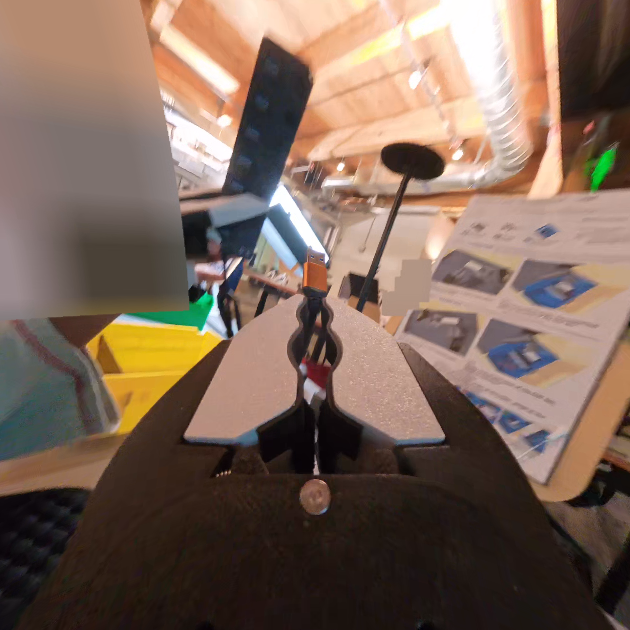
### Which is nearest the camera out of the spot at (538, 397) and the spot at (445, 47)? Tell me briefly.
The spot at (538, 397), I think.

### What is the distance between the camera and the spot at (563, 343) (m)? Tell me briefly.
Looks like 0.37m.

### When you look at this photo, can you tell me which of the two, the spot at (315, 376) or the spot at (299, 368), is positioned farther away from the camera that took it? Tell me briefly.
The spot at (315, 376) is the farther one.

